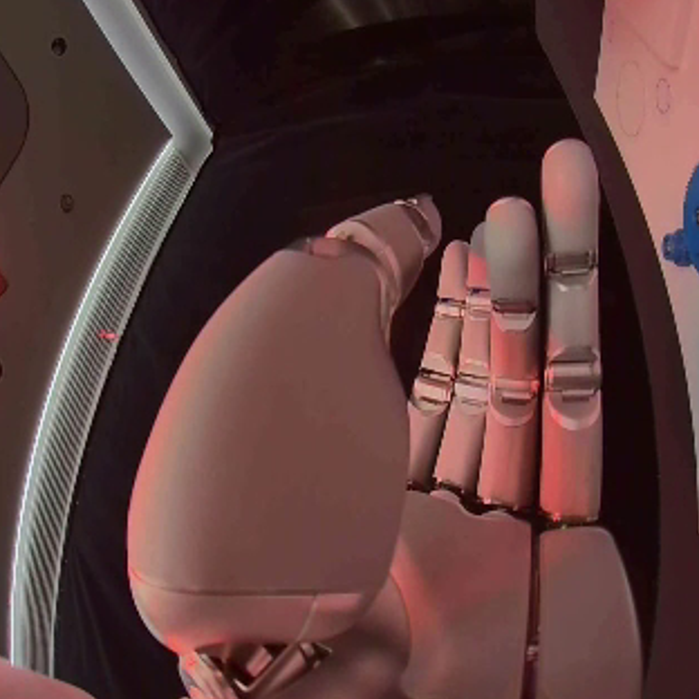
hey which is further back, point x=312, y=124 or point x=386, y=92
point x=312, y=124
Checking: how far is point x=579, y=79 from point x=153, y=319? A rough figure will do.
~1584mm
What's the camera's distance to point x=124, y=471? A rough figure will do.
~1017mm
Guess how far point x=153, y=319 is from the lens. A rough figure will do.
~1243mm
